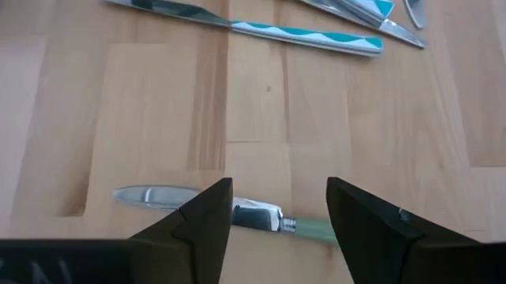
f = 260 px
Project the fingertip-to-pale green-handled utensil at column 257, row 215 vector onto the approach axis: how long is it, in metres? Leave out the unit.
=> 0.042
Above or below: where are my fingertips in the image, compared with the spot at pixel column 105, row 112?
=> below
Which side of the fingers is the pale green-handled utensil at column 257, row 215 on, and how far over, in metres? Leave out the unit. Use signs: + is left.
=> 0.009
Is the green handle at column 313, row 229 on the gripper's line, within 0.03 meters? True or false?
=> false
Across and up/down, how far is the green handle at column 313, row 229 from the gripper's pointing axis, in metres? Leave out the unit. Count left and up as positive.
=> (-0.028, -0.055)
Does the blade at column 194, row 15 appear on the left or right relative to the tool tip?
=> left
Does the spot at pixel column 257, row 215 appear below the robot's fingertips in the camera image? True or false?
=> true
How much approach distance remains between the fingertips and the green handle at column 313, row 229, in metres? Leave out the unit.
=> 0.040
